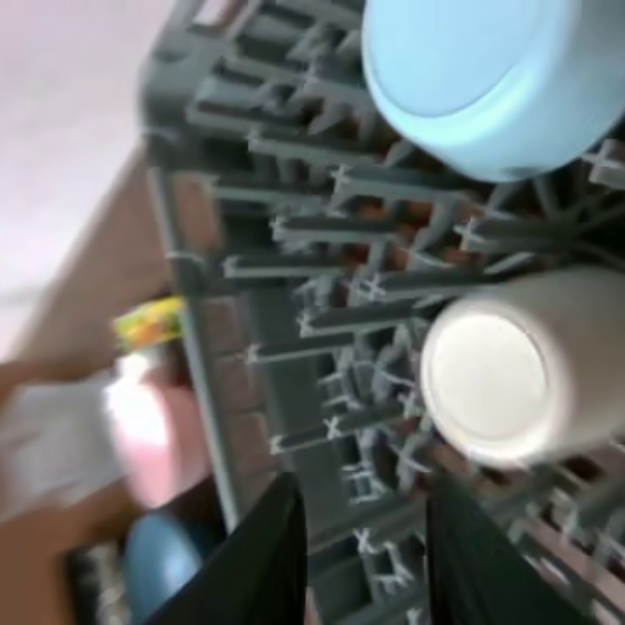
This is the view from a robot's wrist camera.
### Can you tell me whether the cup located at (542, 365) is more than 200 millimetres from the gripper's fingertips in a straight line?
No.

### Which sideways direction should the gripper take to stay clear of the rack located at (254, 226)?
Right.

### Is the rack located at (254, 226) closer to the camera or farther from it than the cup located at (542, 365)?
Farther.

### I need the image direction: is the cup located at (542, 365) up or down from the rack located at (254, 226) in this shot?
Down.

